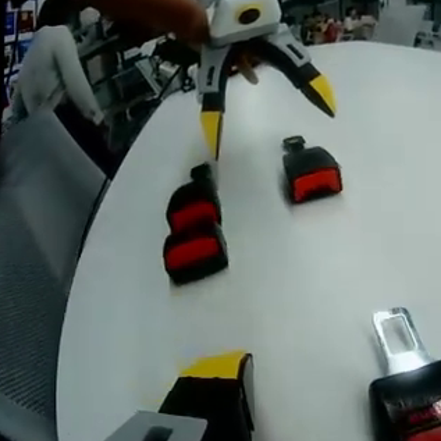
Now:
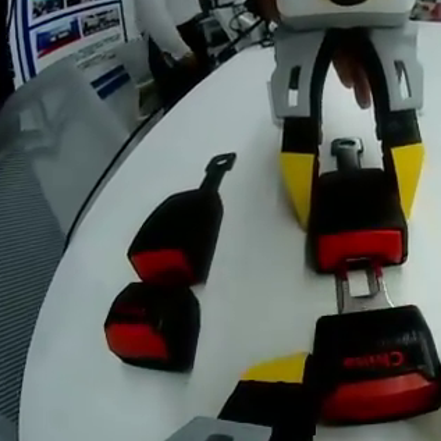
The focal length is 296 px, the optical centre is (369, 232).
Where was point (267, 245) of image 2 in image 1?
[255, 201]
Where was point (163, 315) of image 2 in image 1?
[209, 231]
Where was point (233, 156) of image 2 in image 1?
[206, 166]
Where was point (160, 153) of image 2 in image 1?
[140, 179]
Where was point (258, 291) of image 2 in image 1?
[258, 221]
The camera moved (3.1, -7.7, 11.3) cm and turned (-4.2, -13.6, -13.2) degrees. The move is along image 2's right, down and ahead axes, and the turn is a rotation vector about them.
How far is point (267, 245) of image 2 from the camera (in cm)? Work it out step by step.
Match in image 1: (255, 201)
Lens distortion: too large to triangulate
Depth by eye ≈ 17.8 cm
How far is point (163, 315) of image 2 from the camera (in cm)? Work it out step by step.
Match in image 1: (209, 231)
Lens distortion: too large to triangulate
Depth by eye ≈ 11.0 cm
